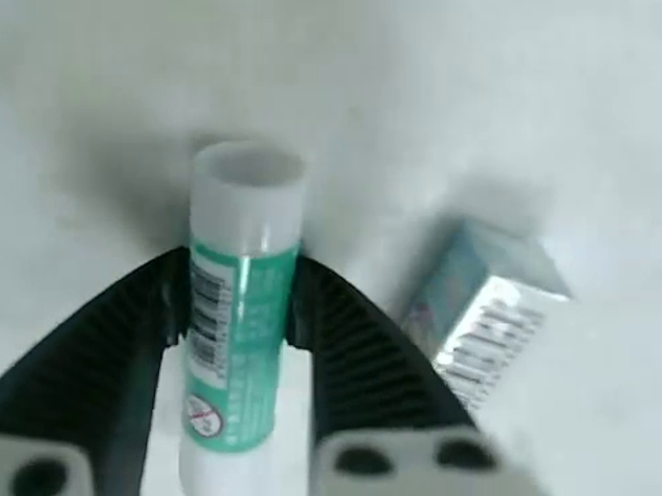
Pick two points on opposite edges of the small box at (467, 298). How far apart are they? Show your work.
Real size ≈ 2.1 cm
Edges: (432, 270), (525, 345)
Size in pixels = sqrt((525 - 432)^2 + (345 - 270)^2) = 119 px
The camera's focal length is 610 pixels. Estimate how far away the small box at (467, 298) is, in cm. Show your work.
Distance = focal length * real size / size in pixels = 610 * 2.1 / 119 = 10.8 cm
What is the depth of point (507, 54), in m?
0.098
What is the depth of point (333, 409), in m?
0.088
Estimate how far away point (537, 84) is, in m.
0.100
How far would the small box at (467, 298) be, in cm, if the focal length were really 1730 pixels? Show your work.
Distance = focal length * real size / size in pixels = 1730 * 2.1 / 119 = 30.5 cm
